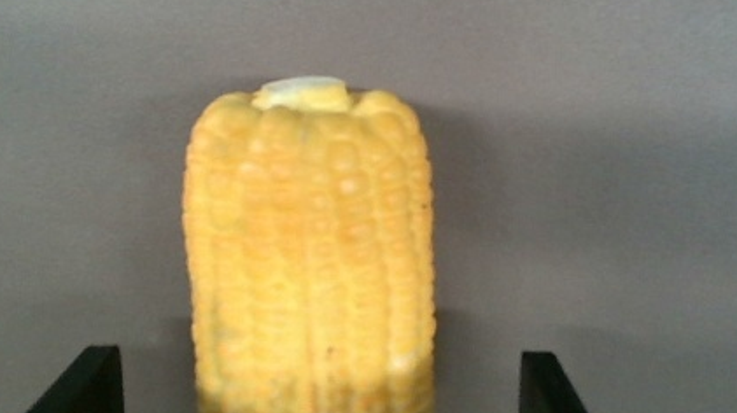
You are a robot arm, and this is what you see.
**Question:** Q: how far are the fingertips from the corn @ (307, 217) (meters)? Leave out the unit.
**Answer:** 0.058

